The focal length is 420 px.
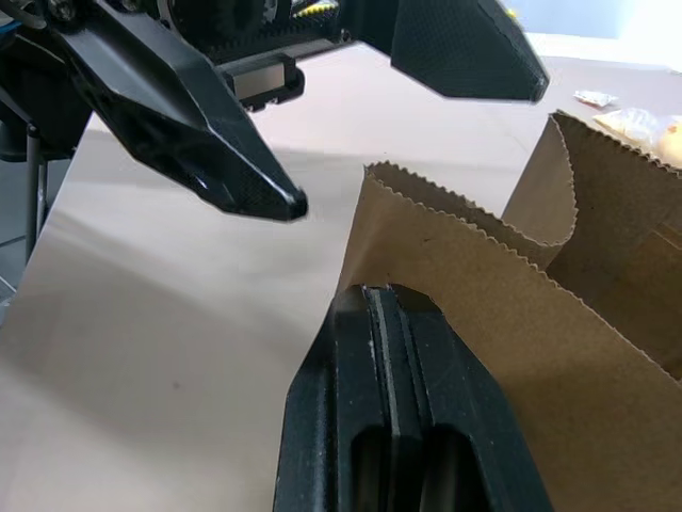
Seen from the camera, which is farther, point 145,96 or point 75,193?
point 75,193

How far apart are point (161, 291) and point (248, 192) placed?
15.0cm

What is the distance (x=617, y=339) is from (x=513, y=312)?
0.72 inches

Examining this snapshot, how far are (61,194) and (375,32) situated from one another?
226 millimetres

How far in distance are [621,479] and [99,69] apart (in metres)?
0.131

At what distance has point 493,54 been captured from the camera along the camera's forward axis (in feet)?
0.344

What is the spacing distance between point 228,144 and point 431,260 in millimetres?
46

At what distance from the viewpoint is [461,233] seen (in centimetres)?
8.2

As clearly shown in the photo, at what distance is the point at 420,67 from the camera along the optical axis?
4.79 inches

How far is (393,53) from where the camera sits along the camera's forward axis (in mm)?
126

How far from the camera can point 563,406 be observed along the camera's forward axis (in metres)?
0.081

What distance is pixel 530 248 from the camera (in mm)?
93

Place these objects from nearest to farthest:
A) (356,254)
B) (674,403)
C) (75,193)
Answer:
(674,403) < (356,254) < (75,193)

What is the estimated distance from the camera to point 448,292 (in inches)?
3.53

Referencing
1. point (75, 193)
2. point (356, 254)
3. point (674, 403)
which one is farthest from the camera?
point (75, 193)

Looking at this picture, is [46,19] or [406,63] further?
[406,63]

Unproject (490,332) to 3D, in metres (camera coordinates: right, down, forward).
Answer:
(0.032, 0.016, 0.086)

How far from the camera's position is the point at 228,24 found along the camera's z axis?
4.37 inches

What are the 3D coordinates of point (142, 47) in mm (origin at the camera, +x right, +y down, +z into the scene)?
(-39, -43, 85)

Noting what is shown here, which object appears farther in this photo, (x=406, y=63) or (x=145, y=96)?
(x=406, y=63)

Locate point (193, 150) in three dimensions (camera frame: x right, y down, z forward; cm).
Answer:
(-2.9, -2.2, 8.7)

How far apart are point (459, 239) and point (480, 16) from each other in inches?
2.42

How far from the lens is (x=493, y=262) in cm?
8.3
